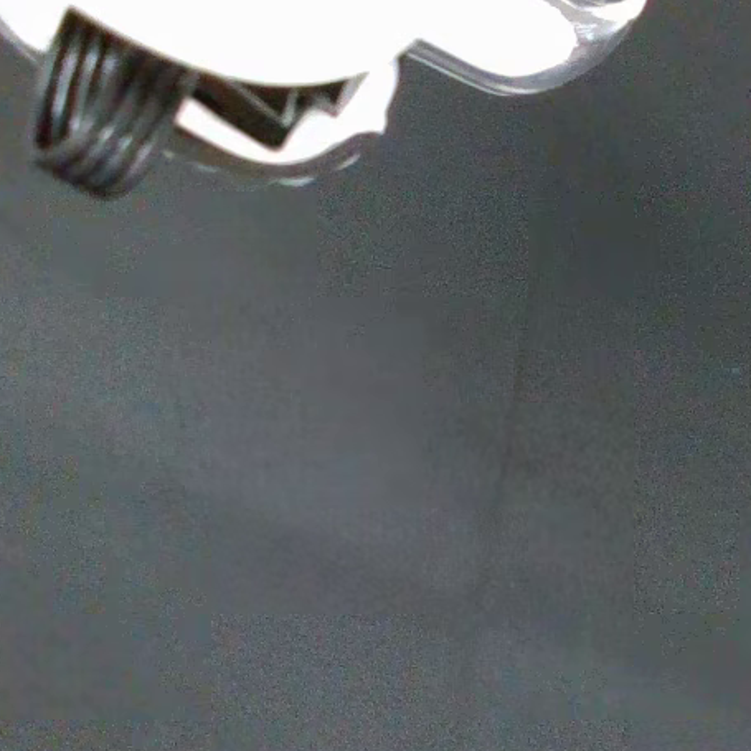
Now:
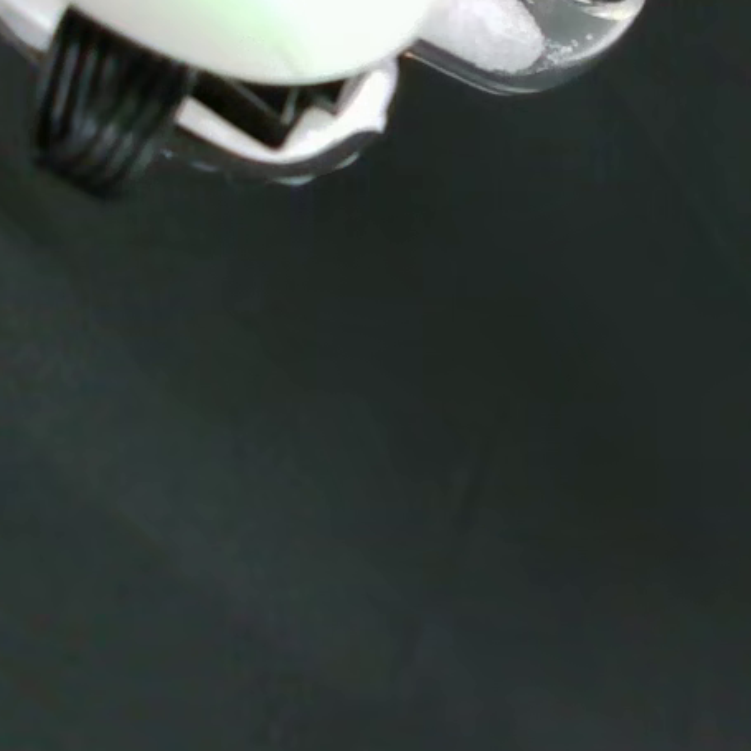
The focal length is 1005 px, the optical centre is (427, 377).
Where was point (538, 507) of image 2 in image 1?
[612, 366]
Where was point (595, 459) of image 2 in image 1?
[669, 309]
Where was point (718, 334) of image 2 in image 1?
out of view
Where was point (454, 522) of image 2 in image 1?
[512, 396]
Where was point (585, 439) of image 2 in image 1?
[650, 291]
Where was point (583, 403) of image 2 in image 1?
[637, 257]
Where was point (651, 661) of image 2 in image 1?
out of view
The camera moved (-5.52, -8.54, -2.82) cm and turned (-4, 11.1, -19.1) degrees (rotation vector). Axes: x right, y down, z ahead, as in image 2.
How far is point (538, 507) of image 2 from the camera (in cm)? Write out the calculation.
In image 1: (612, 366)
Lens distortion: small
Corrected for the turn = (612, 366) rotated by (4, -11.1, 19.1) degrees = (424, 326)
Disparity in y = 326 - 507 = -181 px
Pixels from centre = 326 - 377 = -51 px
Depth = (focal length * move down - pixels from centre * move ahead) / disparity = (1005 * (-8.54) - (-51) * (-2.82)) / (-181) = (-8582.7 - 143.82) / (-181) = -8726.52 / (-181) = 48.2 cm
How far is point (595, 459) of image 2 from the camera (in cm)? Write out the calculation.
In image 1: (669, 309)
Lens distortion: small
Corrected for the turn = (669, 309) rotated by (4, -11.1, 19.1) degrees = (494, 292)
Disparity in y = 292 - 459 = -167 px
Pixels from centre = 292 - 377 = -85 px
Depth = (focal length * move down - pixels from centre * move ahead) / disparity = (1005 * (-8.54) - (-85) * (-2.82)) / (-167) = (-8582.7 - 239.7) / (-167) = -8822.4 / (-167) = 52.8 cm
